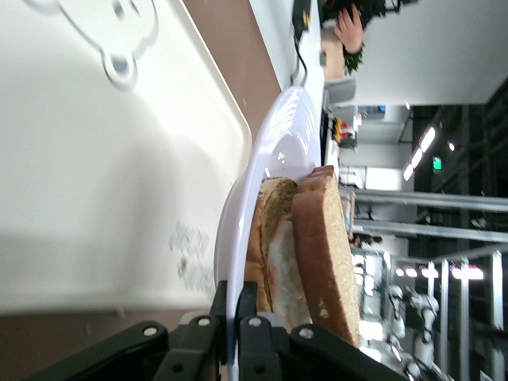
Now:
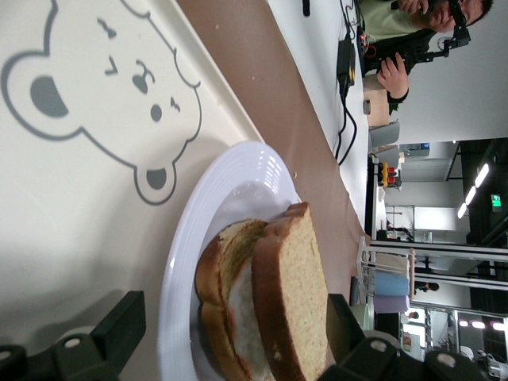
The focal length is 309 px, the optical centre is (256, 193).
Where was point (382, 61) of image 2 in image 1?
[339, 12]
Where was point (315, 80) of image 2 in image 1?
[268, 19]
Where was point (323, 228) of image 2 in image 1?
hidden
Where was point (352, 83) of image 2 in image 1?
[306, 29]
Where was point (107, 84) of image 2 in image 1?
out of view
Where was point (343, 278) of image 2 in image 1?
hidden
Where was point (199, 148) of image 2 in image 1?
[155, 50]
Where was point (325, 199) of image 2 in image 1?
hidden
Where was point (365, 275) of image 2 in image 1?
hidden
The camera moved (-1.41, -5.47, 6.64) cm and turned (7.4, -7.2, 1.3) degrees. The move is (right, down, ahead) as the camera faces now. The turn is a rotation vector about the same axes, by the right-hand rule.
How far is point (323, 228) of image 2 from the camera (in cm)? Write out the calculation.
In image 1: hidden, so can't triangulate
Estimated depth ≈ 58.0 cm
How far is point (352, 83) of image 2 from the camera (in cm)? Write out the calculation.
In image 1: (306, 29)
Lens distortion: small
With the camera's turn undone = (306, 29) rotated by (-7.4, 7.2, -1.3) degrees = (340, 72)
Disparity in x = 340 - 352 = -12 px
Pixels from centre = 340 - 256 = 84 px
Depth = (focal length × move right - pixels from centre × move ahead) / disparity = (309 × (-1.41) - 84 × 6.64) / (-12) = (-435.69 - 557.76) / (-12) = -993.45 / (-12) = 82.8 cm
